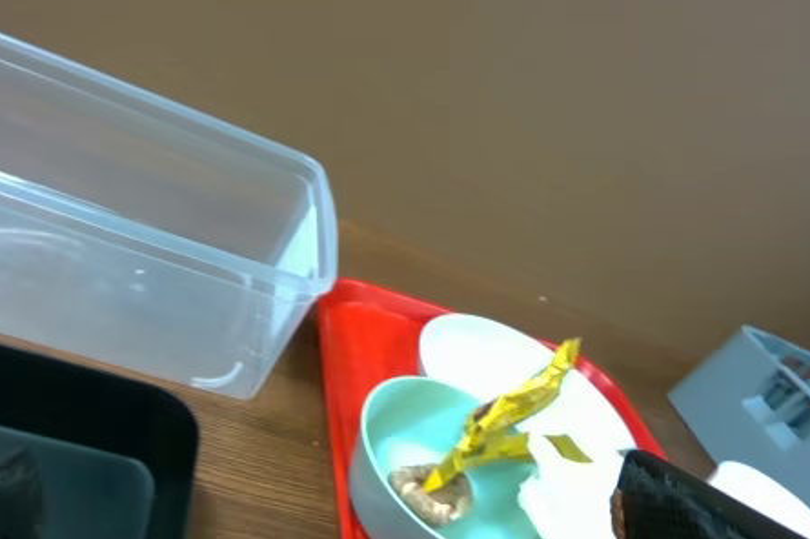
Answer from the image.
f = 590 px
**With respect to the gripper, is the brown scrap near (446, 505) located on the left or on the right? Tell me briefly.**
Pretty sure it's right.

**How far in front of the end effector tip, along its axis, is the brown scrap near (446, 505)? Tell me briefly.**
14.8cm ahead.

